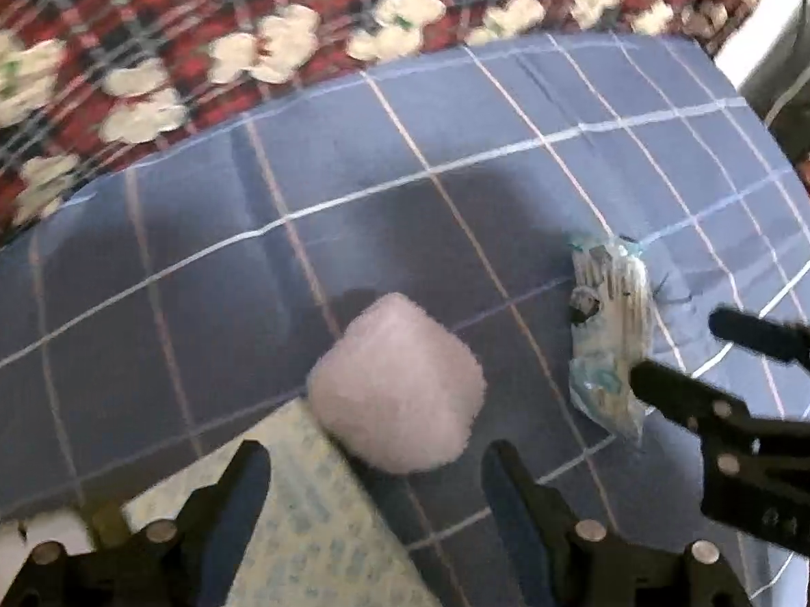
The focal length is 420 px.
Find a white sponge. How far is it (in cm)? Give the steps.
Pixel: (399, 388)
Opposite edges: (340, 340), (464, 447)
Span in the image = sqrt((464 - 340)^2 + (447 - 340)^2) = 164 px
True span: about 6.9 cm
Distance = focal length * true span / span in the image = 420 * 6.9 / 164 = 17.7 cm
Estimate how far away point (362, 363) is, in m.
0.163
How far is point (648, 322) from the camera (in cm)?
18.6
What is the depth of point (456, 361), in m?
0.177
